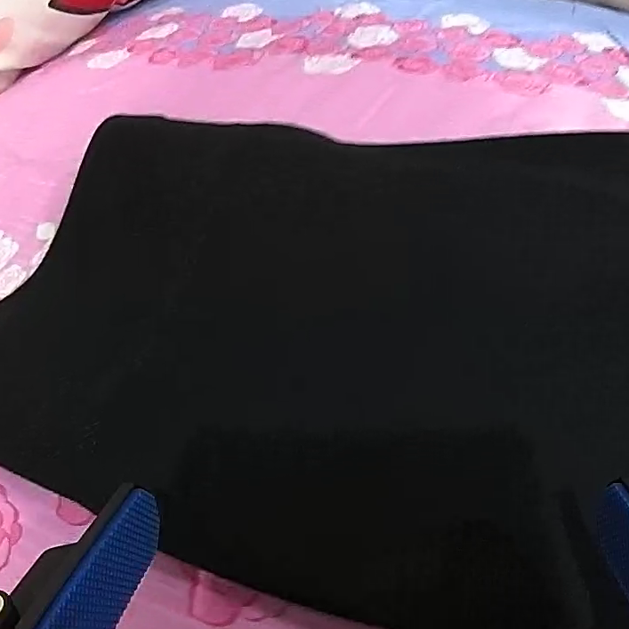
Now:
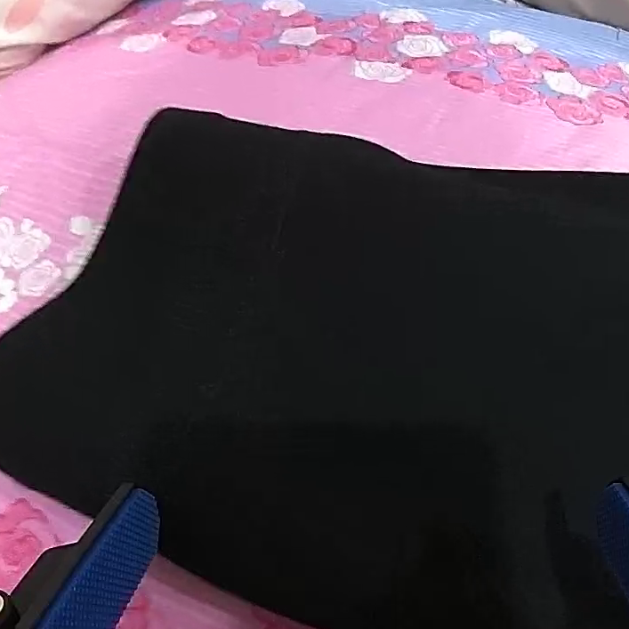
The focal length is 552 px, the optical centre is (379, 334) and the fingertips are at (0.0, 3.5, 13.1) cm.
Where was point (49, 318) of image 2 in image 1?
[6, 311]
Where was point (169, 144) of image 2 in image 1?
[112, 148]
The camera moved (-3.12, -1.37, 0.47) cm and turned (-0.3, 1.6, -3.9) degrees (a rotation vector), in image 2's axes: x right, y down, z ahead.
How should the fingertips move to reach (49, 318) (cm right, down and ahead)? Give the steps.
Match in image 1: (6, 311)
Lens distortion: too large to triangulate
Estimated depth: about 16.9 cm
Right of the camera: about -11.6 cm
Down from the camera: about -0.6 cm
Offset = (right, down, depth) - fingertips = (-11.6, -0.6, 16.9) - (0.0, 3.5, 13.1) = (-11.6, -4.1, 3.8) cm
Between the fingers? no
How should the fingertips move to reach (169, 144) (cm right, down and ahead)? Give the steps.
Match in image 1: (112, 148)
Lens distortion: too large to triangulate
Estimated depth: about 21.0 cm
Right of the camera: about -8.8 cm
Down from the camera: about -8.0 cm
Offset = (right, down, depth) - fingertips = (-8.8, -8.0, 21.0) - (0.0, 3.5, 13.1) = (-8.8, -11.5, 7.9) cm
Between the fingers? no
